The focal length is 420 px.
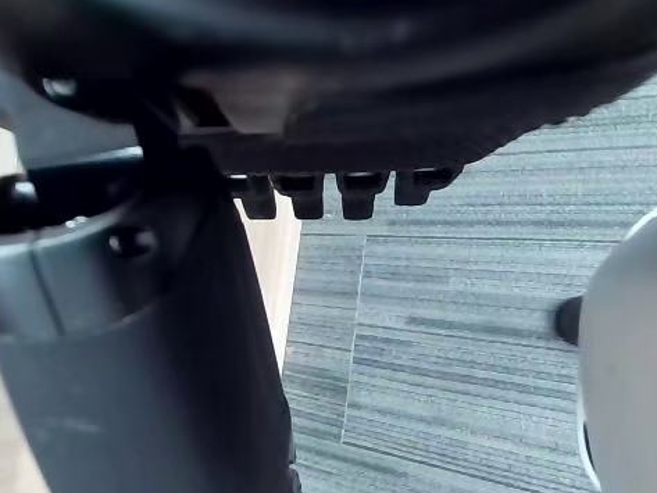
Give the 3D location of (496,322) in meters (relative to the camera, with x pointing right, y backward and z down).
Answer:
(0.226, -0.573, 0.104)

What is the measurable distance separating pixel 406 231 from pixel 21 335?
24.40 inches

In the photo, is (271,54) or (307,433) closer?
(271,54)

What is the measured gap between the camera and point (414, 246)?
63.7 cm

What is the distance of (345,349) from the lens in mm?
646

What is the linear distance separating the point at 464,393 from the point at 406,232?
0.800 ft

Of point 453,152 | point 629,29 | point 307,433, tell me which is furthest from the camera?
point 307,433

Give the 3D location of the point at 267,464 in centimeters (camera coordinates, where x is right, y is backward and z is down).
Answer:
(-1.1, -7.1, 3.8)

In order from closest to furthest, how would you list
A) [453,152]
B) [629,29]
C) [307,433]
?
[629,29], [453,152], [307,433]

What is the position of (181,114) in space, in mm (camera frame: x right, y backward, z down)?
(-20, -56, -18)

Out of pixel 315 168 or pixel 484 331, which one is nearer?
pixel 315 168

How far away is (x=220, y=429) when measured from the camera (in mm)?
60

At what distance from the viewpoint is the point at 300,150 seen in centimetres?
6.8

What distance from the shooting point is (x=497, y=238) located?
59.5 centimetres

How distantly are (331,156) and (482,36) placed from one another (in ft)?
0.100

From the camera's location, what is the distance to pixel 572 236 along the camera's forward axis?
0.560 m

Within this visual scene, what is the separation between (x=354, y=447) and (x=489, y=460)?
185 millimetres

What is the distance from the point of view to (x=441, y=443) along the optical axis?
1.859 ft

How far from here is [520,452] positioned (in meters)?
0.531

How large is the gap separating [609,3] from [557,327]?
57.9cm

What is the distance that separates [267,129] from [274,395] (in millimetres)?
48

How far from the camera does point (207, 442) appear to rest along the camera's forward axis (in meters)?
0.059
